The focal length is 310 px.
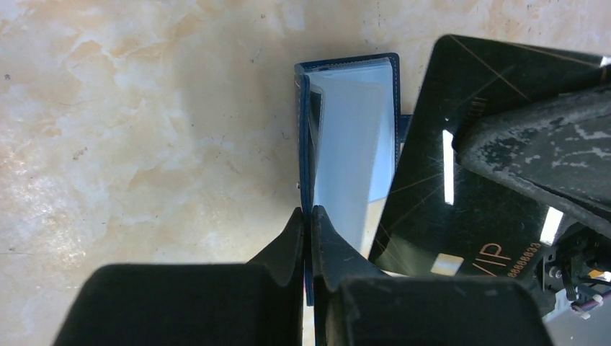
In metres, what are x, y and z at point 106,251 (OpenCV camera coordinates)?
(-0.120, 0.046, 0.181)

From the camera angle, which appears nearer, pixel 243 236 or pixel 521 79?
pixel 521 79

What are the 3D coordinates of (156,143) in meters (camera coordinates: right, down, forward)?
(-0.088, -0.017, 0.177)

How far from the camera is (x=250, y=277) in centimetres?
3.5

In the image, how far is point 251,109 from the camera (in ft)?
0.63

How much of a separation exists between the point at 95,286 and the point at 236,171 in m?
0.17

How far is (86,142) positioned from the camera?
164 millimetres

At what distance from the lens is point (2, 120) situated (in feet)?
0.49

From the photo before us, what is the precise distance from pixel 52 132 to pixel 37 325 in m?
0.11

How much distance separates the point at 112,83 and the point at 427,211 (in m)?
0.17

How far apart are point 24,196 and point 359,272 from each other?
0.599ft

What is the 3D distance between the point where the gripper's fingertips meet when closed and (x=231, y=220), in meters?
0.08

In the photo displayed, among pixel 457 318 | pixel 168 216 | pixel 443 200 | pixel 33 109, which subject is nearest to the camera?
pixel 457 318

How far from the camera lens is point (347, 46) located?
0.20m

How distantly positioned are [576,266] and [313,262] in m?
0.40

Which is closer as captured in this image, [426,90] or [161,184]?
[426,90]

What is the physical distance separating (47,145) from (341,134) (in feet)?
0.54

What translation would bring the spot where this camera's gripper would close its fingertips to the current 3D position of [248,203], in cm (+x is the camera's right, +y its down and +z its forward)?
(-4.1, 0.1, 5.7)

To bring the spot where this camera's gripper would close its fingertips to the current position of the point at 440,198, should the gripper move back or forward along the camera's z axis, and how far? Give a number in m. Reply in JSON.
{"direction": "back", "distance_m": 0.049}

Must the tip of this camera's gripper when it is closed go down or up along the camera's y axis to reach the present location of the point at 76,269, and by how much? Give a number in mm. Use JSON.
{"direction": "down", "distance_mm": 36}

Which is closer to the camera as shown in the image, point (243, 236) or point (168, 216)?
point (168, 216)

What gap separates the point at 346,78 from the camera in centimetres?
20.4

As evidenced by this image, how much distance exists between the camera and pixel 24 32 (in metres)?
0.14

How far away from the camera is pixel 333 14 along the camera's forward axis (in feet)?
0.64

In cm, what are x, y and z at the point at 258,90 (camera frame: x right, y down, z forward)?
(-3.2, -5.0, 19.0)

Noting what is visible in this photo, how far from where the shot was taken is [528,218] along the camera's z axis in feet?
0.32

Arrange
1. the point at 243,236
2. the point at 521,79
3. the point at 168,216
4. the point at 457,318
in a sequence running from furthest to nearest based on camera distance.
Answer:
the point at 243,236 → the point at 168,216 → the point at 521,79 → the point at 457,318
